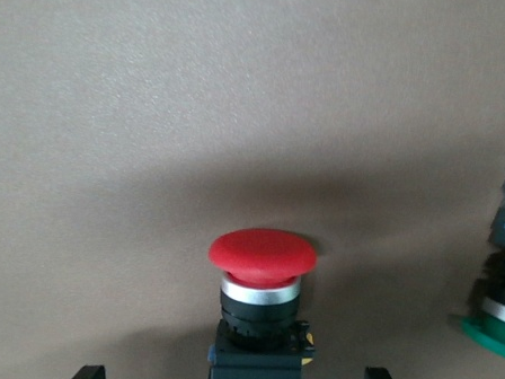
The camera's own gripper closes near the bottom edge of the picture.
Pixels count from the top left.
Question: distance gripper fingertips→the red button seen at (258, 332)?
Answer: About 0.024 m

